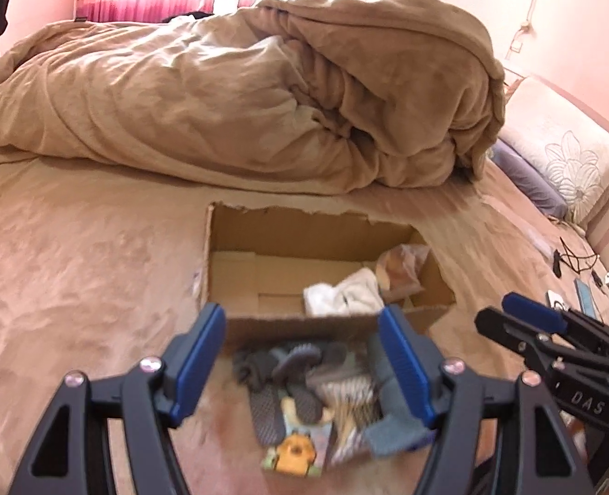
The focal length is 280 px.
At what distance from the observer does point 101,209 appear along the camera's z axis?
0.311 meters

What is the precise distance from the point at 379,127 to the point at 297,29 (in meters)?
0.217

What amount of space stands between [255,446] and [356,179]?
419 millimetres

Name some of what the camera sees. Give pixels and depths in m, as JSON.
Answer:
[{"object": "yellow-printed packet", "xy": [297, 454], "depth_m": 0.177}]

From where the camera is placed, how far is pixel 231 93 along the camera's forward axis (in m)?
0.329

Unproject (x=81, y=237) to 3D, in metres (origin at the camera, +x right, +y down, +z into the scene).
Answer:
(-0.276, -0.010, 0.273)

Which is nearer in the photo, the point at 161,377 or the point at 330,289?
the point at 161,377

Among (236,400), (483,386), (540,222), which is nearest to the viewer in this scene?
(483,386)

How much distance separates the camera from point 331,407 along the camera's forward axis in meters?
0.210

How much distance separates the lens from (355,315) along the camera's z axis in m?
0.223

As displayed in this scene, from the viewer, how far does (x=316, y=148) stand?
1.405ft

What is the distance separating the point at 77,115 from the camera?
30.4cm

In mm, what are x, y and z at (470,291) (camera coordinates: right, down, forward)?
(257, 70, 383)

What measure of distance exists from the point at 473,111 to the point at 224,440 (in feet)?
1.806

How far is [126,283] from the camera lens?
253mm

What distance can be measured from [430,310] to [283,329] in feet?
0.471

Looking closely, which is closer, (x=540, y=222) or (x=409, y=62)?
(x=409, y=62)

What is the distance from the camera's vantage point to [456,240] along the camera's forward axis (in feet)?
1.572
